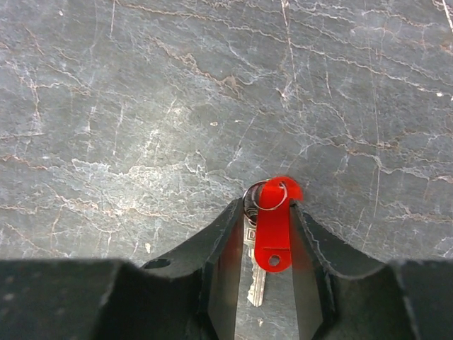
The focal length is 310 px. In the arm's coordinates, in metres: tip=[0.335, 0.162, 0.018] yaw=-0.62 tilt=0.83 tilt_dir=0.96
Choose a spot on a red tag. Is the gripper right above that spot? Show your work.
Red tag: pixel (271, 246)
Where the gripper would land: (265, 204)
Gap right in the picture ≈ 0.003 m
Gap up in the picture ≈ -0.021 m
Picture right, in the arm's axes = (cos(yaw), sin(yaw)) = (cos(-0.62), sin(-0.62)) = (0.814, -0.581)
Picture up, in the arm's axes = (-sin(yaw), cos(yaw)) = (0.581, 0.814)
Move = gap right · picture right + gap up · picture up = 0.003 · (0.814, -0.581) + (-0.021) · (0.581, 0.814) = (-0.010, -0.019) m
Target = tip + move = (0.335, 0.162) + (-0.010, -0.019) = (0.325, 0.143) m
Length of the move = √((-0.010)² + (-0.019)²) = 0.021 m
Lined up (within 0.02 m)? 0.021 ≥ 0.02, so no
